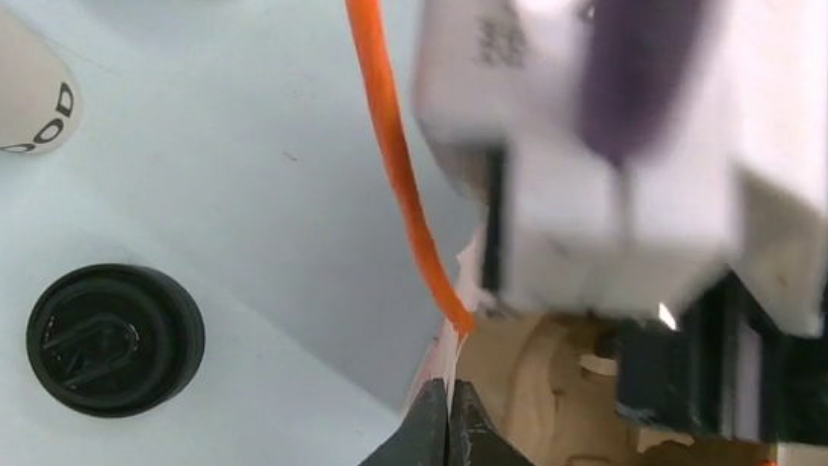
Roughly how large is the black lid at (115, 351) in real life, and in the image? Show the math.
Real span ≈ 8.5 cm
Opposite edges: (115, 265), (115, 416)
Span in the image = 416 - 265 = 151 px
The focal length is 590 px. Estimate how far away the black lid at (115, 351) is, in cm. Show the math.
Distance = focal length * real span / span in the image = 590 * 8.5 / 151 = 33.2 cm
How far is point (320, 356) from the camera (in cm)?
37.3
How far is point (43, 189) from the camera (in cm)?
35.3
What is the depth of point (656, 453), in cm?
21.6
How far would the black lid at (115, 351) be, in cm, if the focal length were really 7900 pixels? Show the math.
Distance = focal length * real span / span in the image = 7900 * 8.5 / 151 = 444.7 cm
